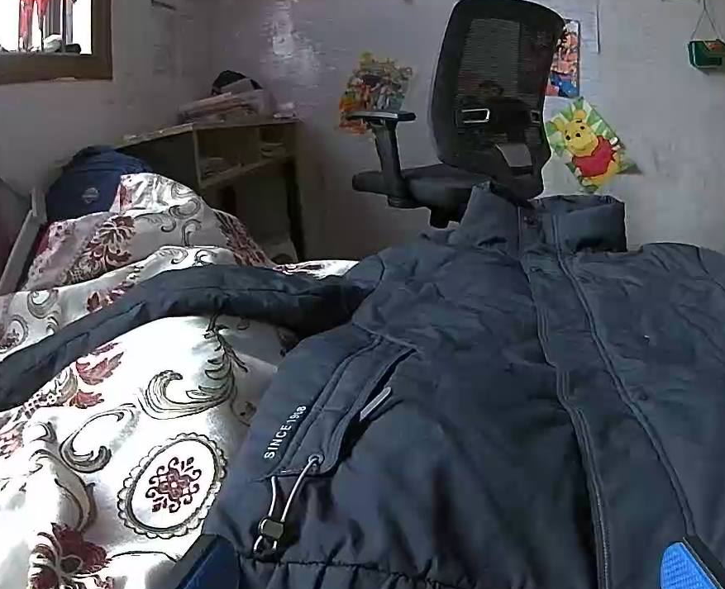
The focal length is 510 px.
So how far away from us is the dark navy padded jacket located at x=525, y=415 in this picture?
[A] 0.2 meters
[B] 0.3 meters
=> B
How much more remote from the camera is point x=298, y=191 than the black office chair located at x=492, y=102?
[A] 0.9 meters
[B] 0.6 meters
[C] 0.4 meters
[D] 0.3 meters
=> A
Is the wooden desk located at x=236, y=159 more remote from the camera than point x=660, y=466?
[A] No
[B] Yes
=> B
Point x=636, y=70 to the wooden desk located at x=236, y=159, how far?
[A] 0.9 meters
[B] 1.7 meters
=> B
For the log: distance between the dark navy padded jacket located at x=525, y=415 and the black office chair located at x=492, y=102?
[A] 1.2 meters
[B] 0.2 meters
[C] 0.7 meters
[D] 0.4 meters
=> A
